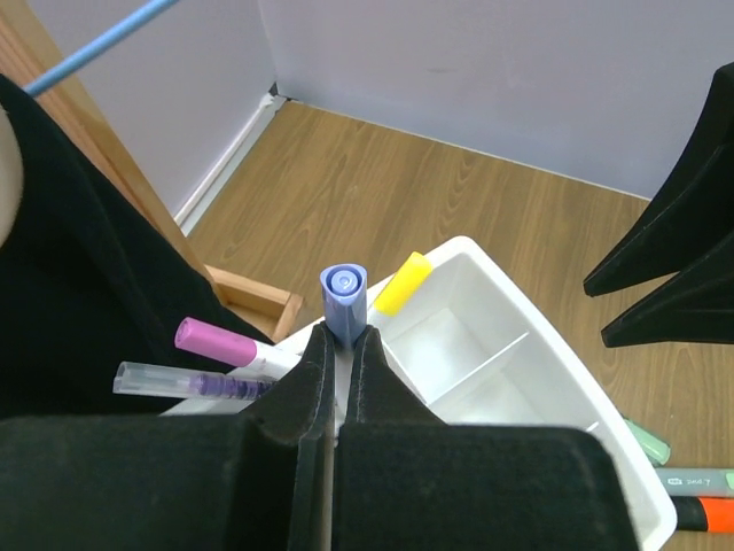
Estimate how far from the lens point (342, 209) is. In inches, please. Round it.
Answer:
23 in
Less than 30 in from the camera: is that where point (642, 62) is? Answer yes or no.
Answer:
yes
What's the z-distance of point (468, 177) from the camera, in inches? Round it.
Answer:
24 in
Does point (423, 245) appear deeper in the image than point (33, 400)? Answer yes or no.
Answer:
yes
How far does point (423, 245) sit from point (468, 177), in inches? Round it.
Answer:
5 in
